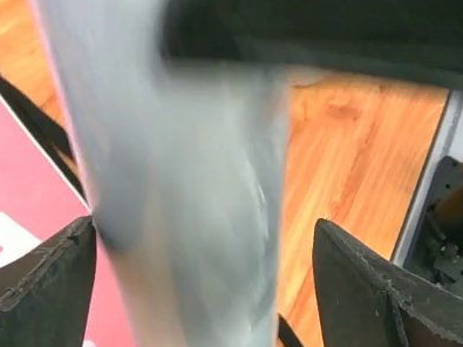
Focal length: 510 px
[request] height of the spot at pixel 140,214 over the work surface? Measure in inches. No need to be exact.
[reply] 12in.
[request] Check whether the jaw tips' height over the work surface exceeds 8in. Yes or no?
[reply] Yes.
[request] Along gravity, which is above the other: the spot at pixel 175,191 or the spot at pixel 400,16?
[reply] The spot at pixel 400,16.
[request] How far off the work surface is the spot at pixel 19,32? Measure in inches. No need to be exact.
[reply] 0in.
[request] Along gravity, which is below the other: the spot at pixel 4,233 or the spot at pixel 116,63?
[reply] The spot at pixel 4,233.
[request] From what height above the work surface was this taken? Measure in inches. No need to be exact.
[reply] 16in.
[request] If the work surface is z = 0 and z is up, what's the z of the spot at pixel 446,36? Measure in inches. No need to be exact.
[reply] 14in.
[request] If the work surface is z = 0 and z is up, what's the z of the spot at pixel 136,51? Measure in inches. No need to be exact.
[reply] 13in.
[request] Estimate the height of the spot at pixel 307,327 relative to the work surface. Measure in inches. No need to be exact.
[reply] 0in.
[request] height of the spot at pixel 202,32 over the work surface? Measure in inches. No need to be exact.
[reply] 14in.
